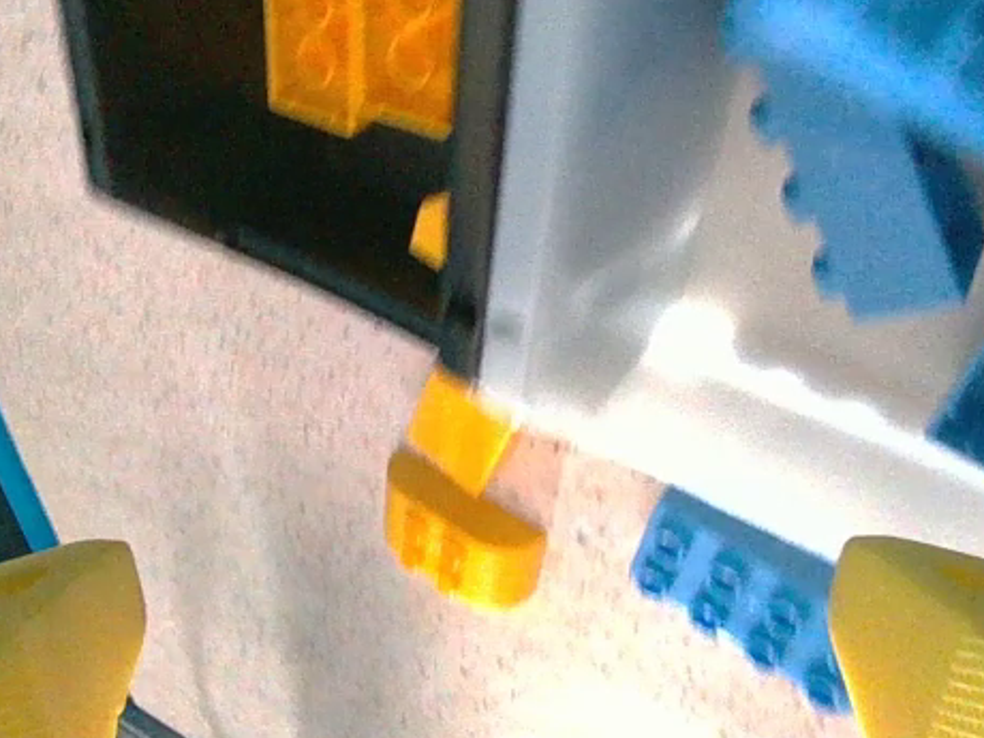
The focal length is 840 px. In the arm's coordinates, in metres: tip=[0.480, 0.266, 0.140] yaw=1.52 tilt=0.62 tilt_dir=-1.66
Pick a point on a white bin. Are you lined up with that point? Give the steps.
White bin: at (608, 71)
Spot straight below the gripper: (809, 230)
Offset right in the image: about -0.018 m
Offset up in the image: about 0.044 m
Image right, in the arm's axes = (cos(yaw), sin(yaw)) = (cos(1.52), sin(1.52)) = (0.051, 0.999)
Image up, in the arm's axes = (-sin(yaw), cos(yaw)) = (-0.999, 0.051)
Move = offset right * image right + offset up * image up = -0.018 * (0.051, 0.999) + 0.044 * (-0.999, 0.051) = (-0.045, -0.016) m
Target = tip + move = (0.480, 0.266) + (-0.045, -0.016) = (0.435, 0.250) m
Distance to move = sqrt((-0.045)^2 + (-0.016)^2) = 0.048 m
Lined up (within 0.02 m)? 0.048 >= 0.02, so no
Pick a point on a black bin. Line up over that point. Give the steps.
Black bin: at (159, 26)
Spot straight below the gripper: (809, 230)
Offset right in the image: about -0.143 m
Offset up in the image: about 0.040 m
Image right, in the arm's axes = (cos(yaw), sin(yaw)) = (cos(1.52), sin(1.52)) = (0.051, 0.999)
Image up, in the arm's axes = (-sin(yaw), cos(yaw)) = (-0.999, 0.051)
Move = offset right * image right + offset up * image up = -0.143 * (0.051, 0.999) + 0.040 * (-0.999, 0.051) = (-0.047, -0.141) m
Target = tip + move = (0.480, 0.266) + (-0.047, -0.141) = (0.433, 0.125) m
Distance to move = sqrt((-0.047)^2 + (-0.141)^2) = 0.149 m
Lined up to begin with (within 0.02 m)? 0.149 >= 0.02, so no
